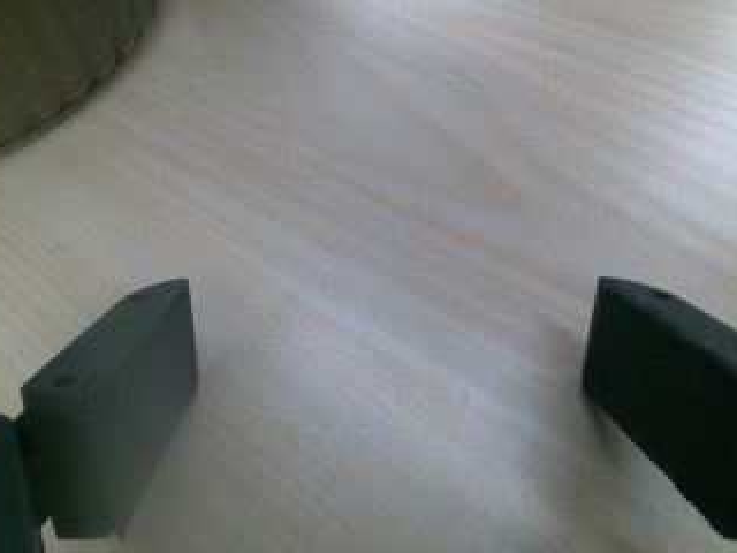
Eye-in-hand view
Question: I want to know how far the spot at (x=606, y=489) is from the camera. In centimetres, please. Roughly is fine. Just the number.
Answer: 10

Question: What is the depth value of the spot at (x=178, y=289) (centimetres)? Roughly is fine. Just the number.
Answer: 8

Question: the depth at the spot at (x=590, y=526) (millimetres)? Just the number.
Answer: 92

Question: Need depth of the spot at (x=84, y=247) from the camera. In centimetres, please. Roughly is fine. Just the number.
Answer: 12

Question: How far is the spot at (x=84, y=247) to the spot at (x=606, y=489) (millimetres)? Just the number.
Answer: 124

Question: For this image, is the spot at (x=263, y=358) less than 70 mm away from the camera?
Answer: No

